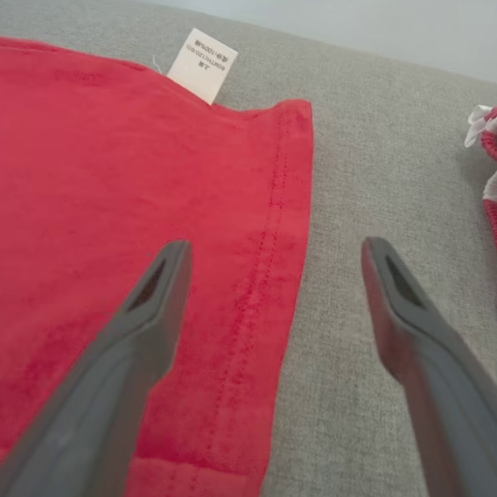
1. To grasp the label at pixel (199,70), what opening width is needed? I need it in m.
0.03 m
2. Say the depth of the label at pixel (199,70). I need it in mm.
221 mm
